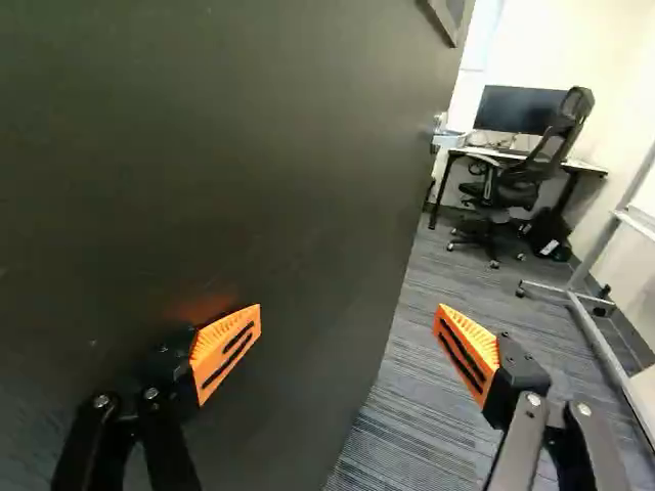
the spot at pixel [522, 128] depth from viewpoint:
2.14 m
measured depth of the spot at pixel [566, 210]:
2.36 m
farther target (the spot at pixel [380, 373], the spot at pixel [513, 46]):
the spot at pixel [513, 46]
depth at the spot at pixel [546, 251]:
2.13 m
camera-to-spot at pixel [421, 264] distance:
1.95 m
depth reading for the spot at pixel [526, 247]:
2.37 m
